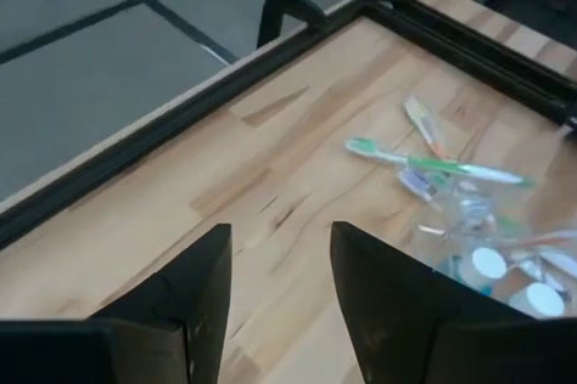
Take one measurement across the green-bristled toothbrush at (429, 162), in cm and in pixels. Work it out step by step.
True size ~ 20.4 cm
Endpoints: (345, 143), (528, 185)
Apparent size = sqrt((528 - 345)**2 + (185 - 143)**2) = 188 px
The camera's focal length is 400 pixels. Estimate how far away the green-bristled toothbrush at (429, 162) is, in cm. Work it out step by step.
Depth = focal length * true size / apparent size = 400 * 20.4 / 188 = 43.4 cm
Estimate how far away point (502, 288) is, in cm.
34.9
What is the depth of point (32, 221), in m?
0.342
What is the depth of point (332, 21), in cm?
55.1
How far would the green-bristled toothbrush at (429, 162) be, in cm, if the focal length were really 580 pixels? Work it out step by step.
Depth = focal length * true size / apparent size = 580 * 20.4 / 188 = 62.9 cm
